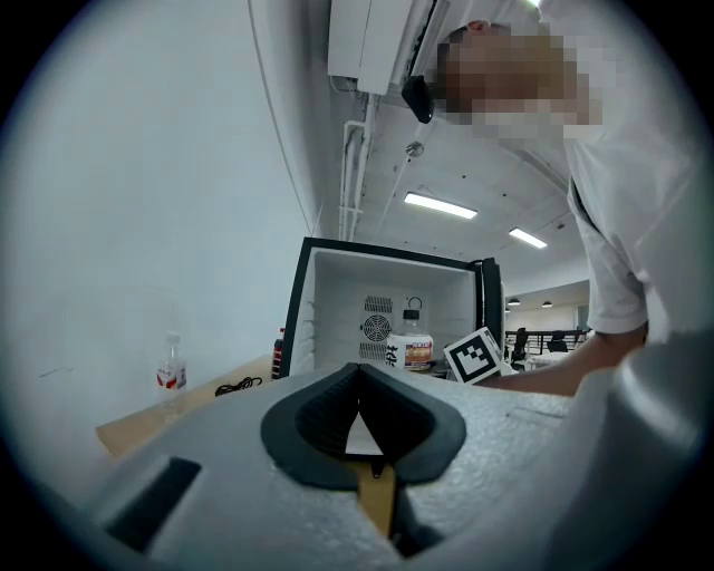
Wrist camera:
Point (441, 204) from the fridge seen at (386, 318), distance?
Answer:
~246 cm
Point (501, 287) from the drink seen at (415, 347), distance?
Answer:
~24 cm
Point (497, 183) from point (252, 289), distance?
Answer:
~399 cm
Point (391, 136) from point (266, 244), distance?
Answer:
~242 cm
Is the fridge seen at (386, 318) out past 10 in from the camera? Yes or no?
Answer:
yes
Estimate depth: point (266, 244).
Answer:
~110 cm
